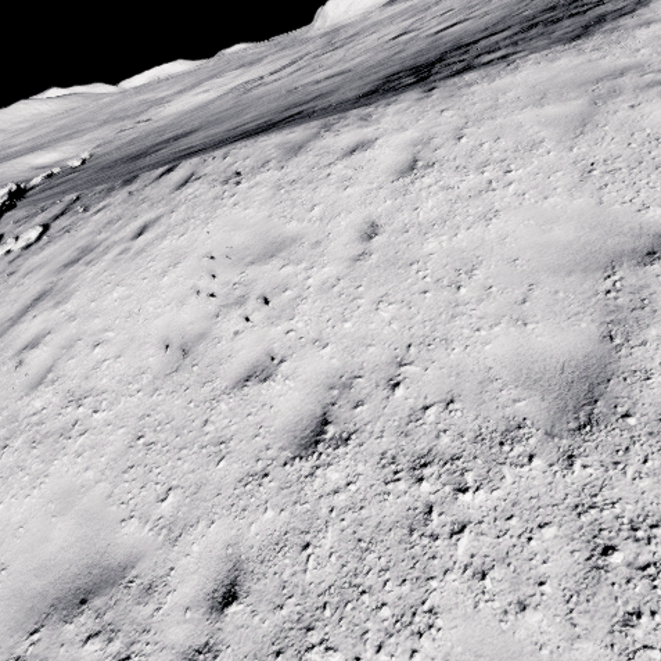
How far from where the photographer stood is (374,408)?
13.2 ft

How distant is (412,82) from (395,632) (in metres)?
10.3

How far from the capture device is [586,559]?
2879 mm

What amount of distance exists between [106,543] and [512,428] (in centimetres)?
363

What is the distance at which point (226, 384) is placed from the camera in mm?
4765

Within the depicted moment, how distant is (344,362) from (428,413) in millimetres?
1022

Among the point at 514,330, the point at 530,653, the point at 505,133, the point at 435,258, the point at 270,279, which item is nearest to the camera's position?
the point at 530,653

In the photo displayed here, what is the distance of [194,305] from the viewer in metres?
5.78

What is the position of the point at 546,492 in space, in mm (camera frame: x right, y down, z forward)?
(1472, 1110, 3188)

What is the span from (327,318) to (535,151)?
3544mm

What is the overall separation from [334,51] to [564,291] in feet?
70.9

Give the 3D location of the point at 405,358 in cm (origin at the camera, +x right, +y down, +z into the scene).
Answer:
(70, 26, 430)

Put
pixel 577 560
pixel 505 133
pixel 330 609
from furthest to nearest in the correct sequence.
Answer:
1. pixel 505 133
2. pixel 330 609
3. pixel 577 560

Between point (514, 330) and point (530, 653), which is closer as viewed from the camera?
point (530, 653)

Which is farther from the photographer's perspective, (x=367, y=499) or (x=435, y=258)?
(x=435, y=258)

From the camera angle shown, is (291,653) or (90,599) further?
(90,599)

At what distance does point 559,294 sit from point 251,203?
15.1 ft

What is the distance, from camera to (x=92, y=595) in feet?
11.9

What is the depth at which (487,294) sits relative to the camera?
4527 mm

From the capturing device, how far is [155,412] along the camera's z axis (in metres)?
4.80

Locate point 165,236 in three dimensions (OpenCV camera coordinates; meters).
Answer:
(-2.69, -1.53, 6.98)

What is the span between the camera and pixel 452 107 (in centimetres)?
729

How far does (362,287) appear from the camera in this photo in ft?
16.9
